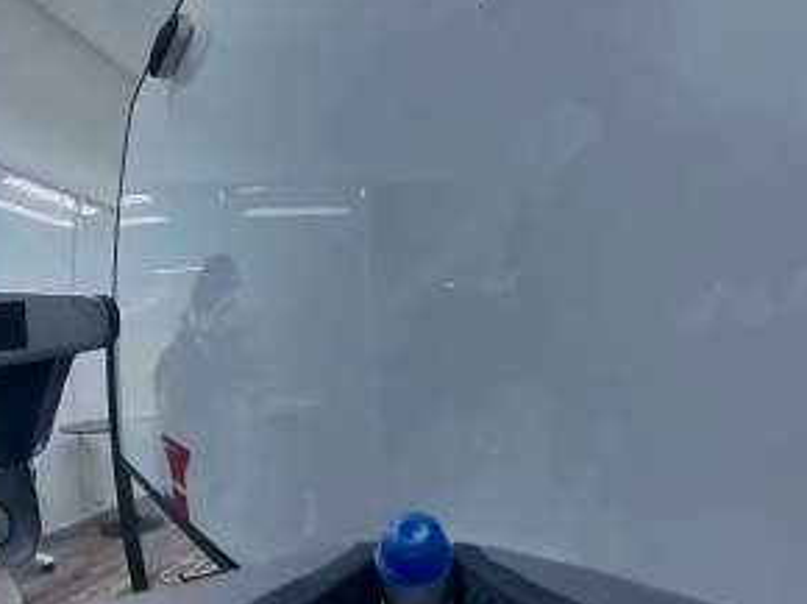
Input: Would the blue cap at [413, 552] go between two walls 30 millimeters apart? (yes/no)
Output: yes
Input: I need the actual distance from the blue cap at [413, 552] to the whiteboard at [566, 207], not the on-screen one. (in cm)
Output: About 12.1 centimeters, straight-line.
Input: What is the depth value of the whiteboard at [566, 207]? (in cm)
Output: The whiteboard at [566, 207] sits about 14.0 centimeters away.
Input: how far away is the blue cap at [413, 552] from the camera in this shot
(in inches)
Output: 3.6 inches.
